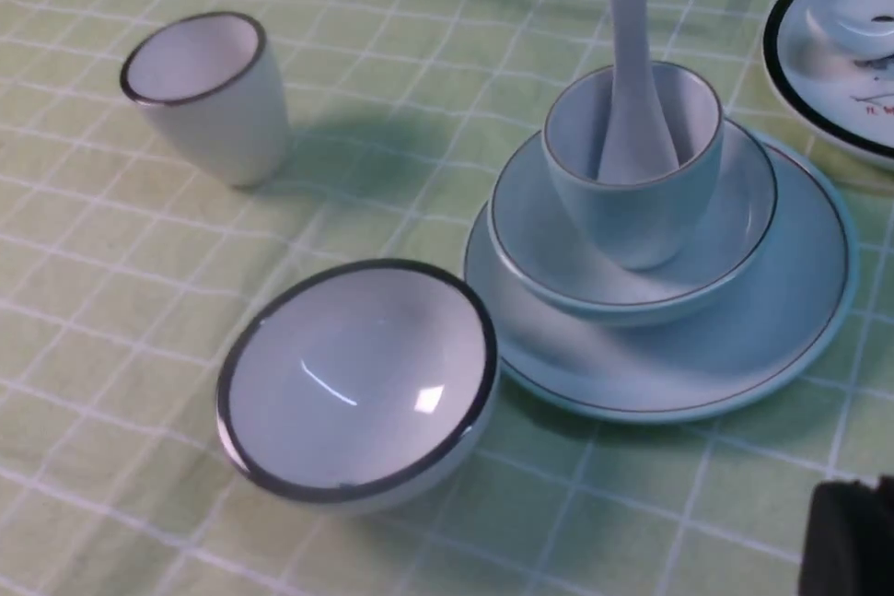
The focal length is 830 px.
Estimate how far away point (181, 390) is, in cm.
40.8
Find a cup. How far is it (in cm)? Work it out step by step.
Location: (210, 103)
Edges: (168, 140), (272, 53)
Size in pixels = √((272 - 168)² + (140 - 53)²) = 136 px
True size ≈ 7.1 cm
Depth = focal length × true size / size in pixels = 830 × 7.1 / 136 = 43.3 cm
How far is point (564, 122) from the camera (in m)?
0.36
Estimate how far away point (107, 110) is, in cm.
55.7
